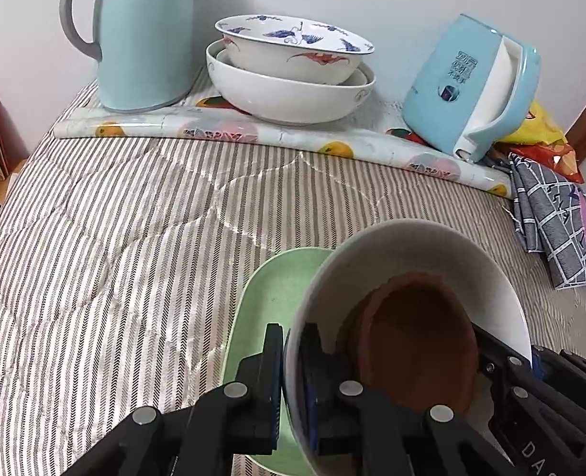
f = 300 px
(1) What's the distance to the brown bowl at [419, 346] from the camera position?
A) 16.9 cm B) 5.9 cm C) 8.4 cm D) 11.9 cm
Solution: D
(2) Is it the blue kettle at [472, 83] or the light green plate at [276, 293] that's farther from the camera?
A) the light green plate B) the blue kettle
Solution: B
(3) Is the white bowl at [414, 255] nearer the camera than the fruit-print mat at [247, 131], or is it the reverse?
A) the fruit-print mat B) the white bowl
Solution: B
